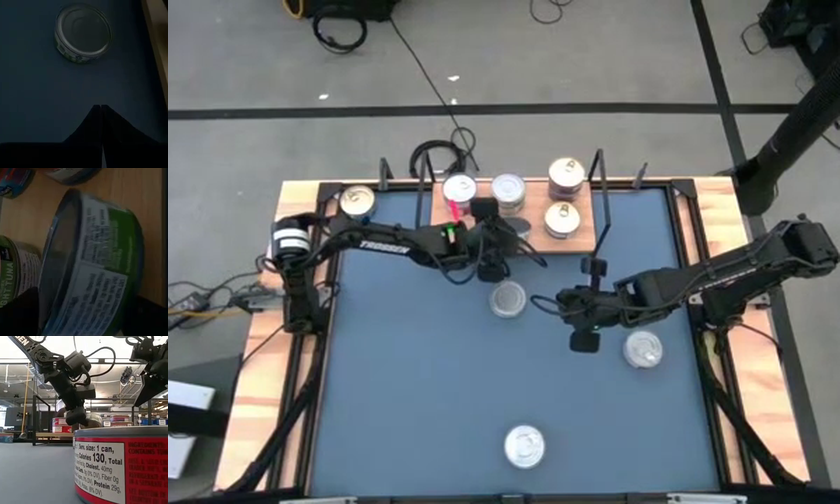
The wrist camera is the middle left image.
Input: Please give distance of the green-labelled tin @ (99, 267) from point (113, 225). Report lengths in cm. A rough figure will do.
Output: 2 cm.
Input: What's the range from the camera to point (1, 179)? Report lengths in cm. A rough figure will do.
Output: 20 cm.
Input: Give me the range from the camera to point (46, 266). Report lengths in cm. A rough figure will do.
Output: 10 cm.
Input: Where along the depth axis is the green-labelled tin @ (99, 267), counting from the camera? Report lengths in cm. A rough figure will do.
Output: 8 cm.
Input: How far away from the viewer does point (113, 225) sit? Report lengths in cm. A rough figure will do.
Output: 8 cm.
Input: Guess how far point (154, 298) is from the lens. Report lengths in cm. A rough figure will do.
Output: 12 cm.
Input: Is point (0, 291) nearer the camera than point (35, 178), or is it the reverse?
Output: Point (0, 291).
Input: Where along the depth axis is point (152, 192), counting from the camera? Report lengths in cm. A rough figure will do.
Output: 14 cm.
